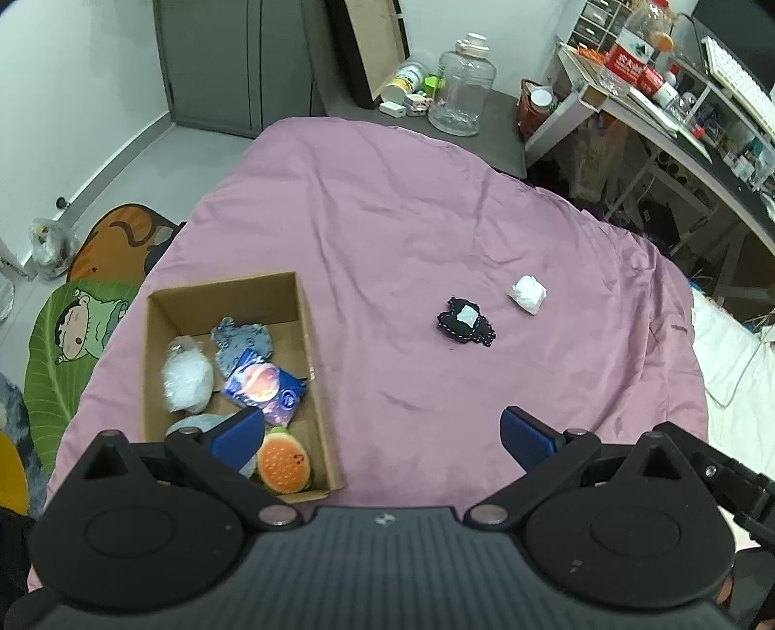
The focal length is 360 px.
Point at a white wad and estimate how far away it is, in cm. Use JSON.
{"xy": [528, 295], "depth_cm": 43.9}
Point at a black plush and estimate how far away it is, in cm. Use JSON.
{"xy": [465, 322], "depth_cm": 41.5}
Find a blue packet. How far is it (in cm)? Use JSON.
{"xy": [264, 388], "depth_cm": 32.8}
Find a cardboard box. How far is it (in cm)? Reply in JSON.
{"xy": [310, 338], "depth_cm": 31.6}
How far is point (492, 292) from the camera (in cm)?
46.0
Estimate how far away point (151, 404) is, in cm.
26.2
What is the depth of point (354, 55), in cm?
59.3
